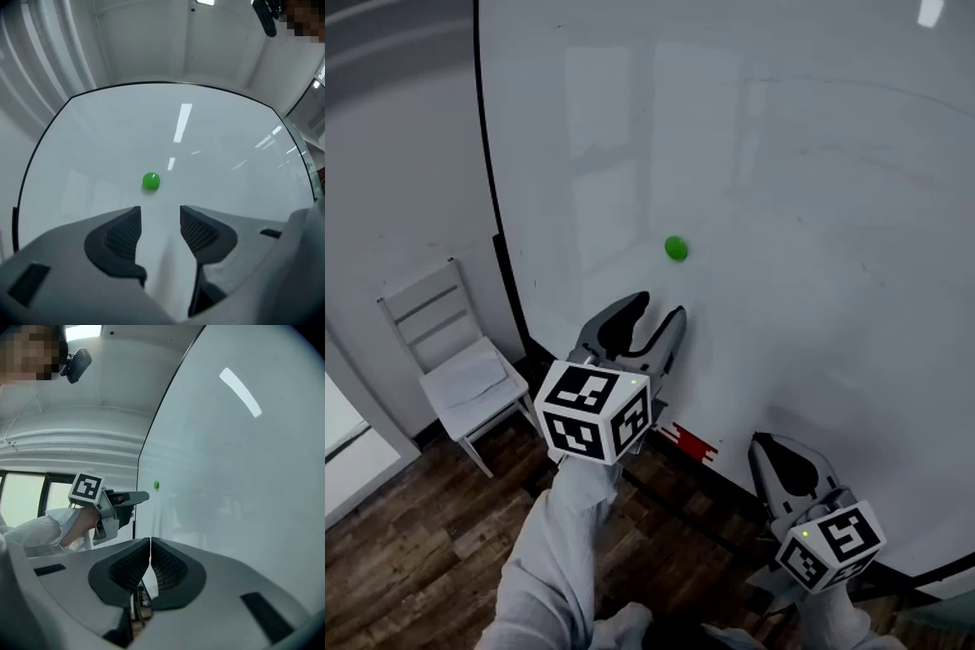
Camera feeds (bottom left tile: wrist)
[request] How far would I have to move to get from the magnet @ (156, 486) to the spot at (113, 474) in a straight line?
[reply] 1224 mm
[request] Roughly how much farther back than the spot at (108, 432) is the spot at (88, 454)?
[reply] 290 mm
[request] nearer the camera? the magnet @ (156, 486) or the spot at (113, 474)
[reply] the magnet @ (156, 486)
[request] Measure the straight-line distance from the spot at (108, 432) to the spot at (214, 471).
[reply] 1173 mm
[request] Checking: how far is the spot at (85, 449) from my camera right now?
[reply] 1063 mm
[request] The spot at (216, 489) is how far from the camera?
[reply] 128 mm
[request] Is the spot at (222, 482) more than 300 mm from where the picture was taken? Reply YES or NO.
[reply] NO
